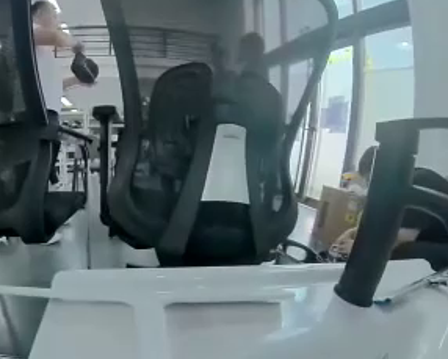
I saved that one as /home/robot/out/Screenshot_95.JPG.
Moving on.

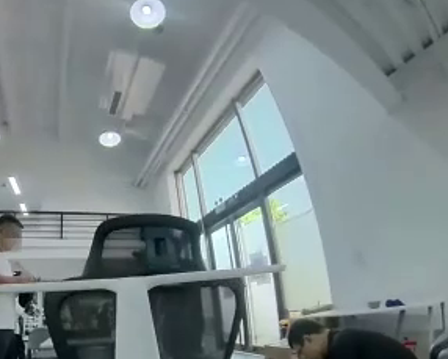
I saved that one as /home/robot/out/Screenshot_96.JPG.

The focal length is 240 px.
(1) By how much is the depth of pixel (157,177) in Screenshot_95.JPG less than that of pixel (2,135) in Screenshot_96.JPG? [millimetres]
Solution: 4075 mm
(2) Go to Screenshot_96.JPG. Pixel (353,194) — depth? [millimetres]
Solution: 2521 mm
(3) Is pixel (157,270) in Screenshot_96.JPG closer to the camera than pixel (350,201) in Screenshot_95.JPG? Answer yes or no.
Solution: yes
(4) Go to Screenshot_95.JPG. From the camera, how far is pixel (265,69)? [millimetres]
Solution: 575 mm
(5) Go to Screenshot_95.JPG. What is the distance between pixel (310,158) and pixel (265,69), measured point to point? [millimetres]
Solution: 3520 mm
